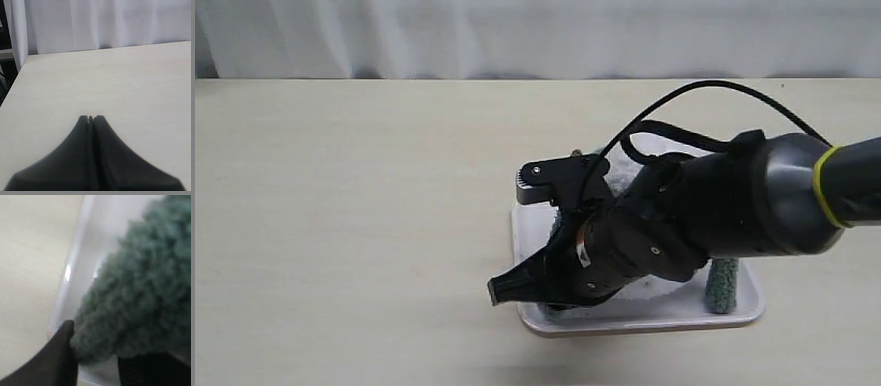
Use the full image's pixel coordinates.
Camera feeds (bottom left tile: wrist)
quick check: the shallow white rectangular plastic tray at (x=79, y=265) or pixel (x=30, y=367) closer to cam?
Pixel (x=30, y=367).
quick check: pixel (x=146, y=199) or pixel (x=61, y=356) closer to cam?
Pixel (x=61, y=356).
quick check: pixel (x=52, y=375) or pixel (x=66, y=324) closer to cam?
Pixel (x=52, y=375).
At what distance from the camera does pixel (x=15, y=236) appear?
17.8cm.
